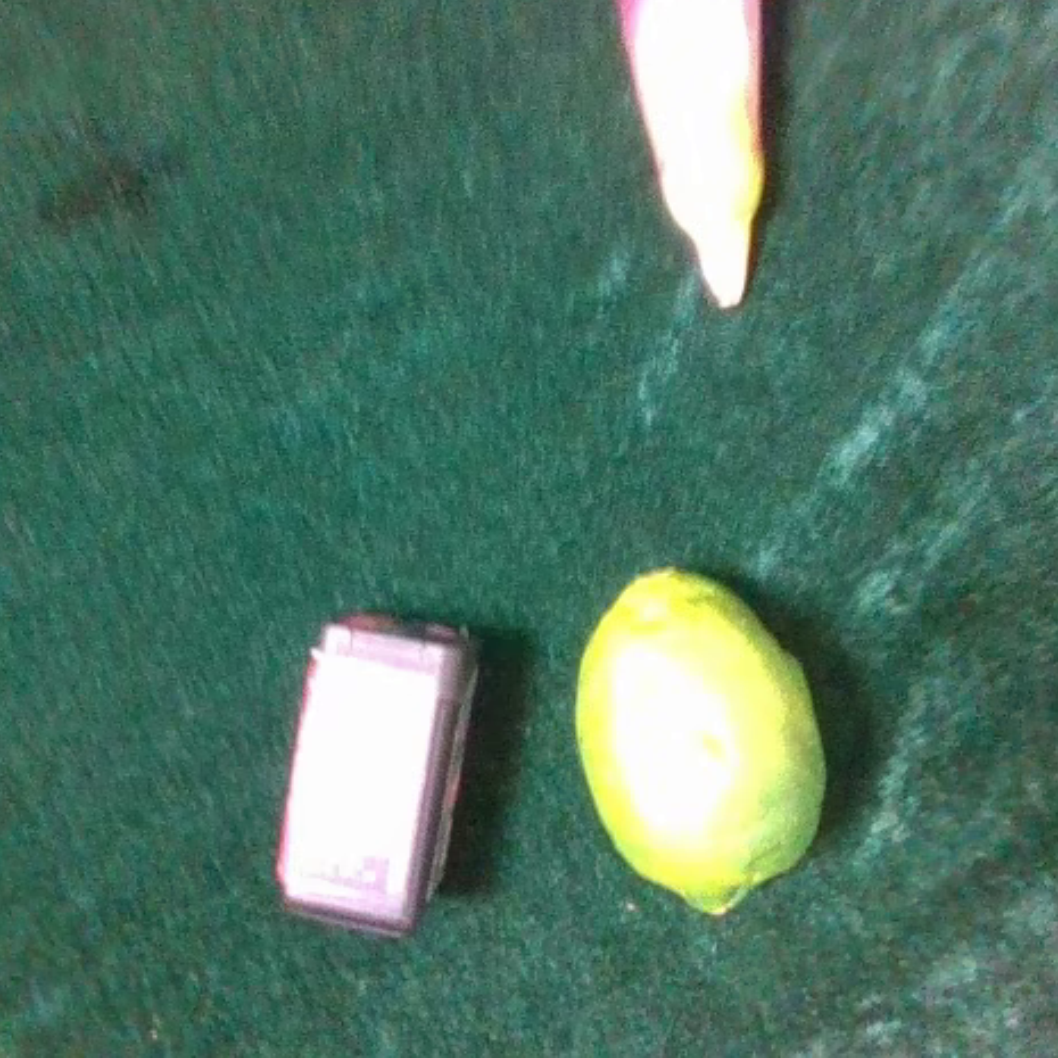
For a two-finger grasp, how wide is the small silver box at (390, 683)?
4.4 centimeters
